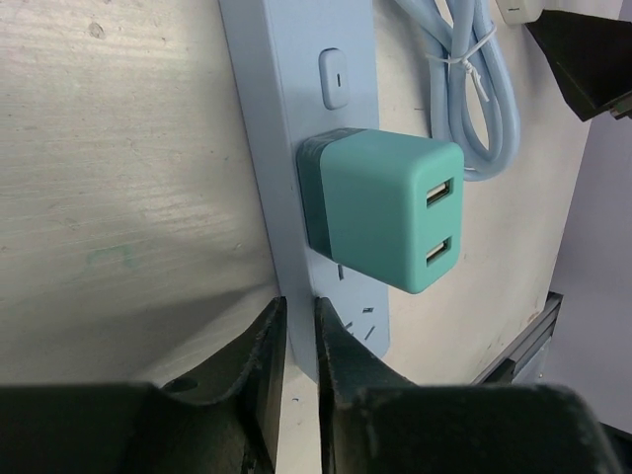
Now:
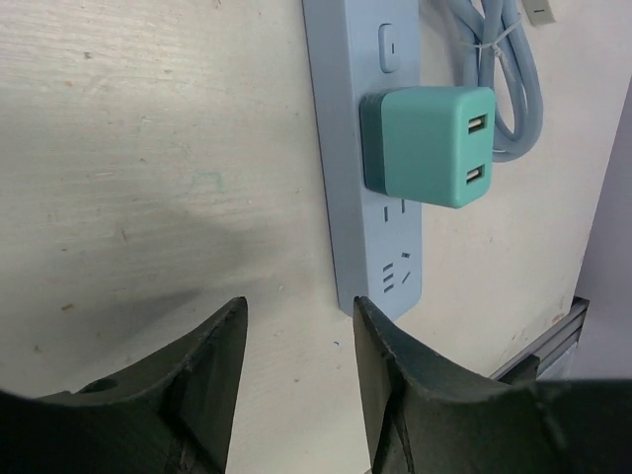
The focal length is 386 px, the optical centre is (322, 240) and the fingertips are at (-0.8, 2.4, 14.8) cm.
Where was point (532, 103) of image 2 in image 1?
[507, 124]
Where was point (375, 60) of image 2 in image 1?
[316, 96]
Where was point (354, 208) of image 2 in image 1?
[300, 269]
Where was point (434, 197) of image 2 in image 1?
[388, 277]
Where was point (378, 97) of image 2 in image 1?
[317, 148]
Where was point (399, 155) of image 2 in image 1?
[345, 223]
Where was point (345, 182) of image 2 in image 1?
[288, 238]
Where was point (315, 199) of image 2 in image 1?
[259, 252]
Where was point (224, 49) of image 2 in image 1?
[116, 92]
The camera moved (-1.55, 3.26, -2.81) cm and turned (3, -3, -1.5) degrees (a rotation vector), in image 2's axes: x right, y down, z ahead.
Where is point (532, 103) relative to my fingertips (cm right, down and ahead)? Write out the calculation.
In image 1: (507, 124)
Lens distortion: small
Without the rotation = (507, 124) rotated by (-3, 3, 1.5) degrees = (532, 148)
Shift in y = 148 − 103 = 45 px
Pixels from centre = 148 − 240 = -92 px
Depth = (focal length × move down − pixels from centre × move ahead) / shift = (386 × 3.26 − (-92) × (-2.81)) / 45 = (1258.36 − 258.52) / 45 = 999.84 / 45 = 22.2 cm
Right of the camera ≈ 12.3 cm
Down from the camera ≈ -8.0 cm
Offset = (right, down, depth) − fingertips = (12.3, -8.0, 22.2) − (-0.8, 2.4, 14.8) = (13.1, -10.4, 7.4) cm
Would closing now pinch that exact spot? no
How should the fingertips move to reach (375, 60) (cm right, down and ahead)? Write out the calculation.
In image 1: (316, 96)
Lens distortion: small
Without the rotation = (316, 96) rotated by (-3, 3, 1.5) degrees = (340, 119)
Shift in y = 119 − 60 = 59 px
Pixels from centre = 119 − 240 = -121 px
Depth = (focal length × move down − pixels from centre × move ahead) / shift = (386 × 3.26 − (-121) × (-2.81)) / 59 = (1258.36 − 340.01) / 59 = 918.35 / 59 = 15.6 cm
Right of the camera = (x − centre x) × depth / focal length = (375 − 322) × 15.6 / 386 = 2.1 cm
Down from the camera = (y − centre y) × depth / focal length = (60 − 240) × 15.6 / 386 = -7.3 cm
Offset = (right, down, depth) − fingertips = (2.1, -7.3, 15.6) − (-0.8, 2.4, 14.8) = (2.9, -9.7, 0.8) cm
Would closing now pinch that exact spot? no
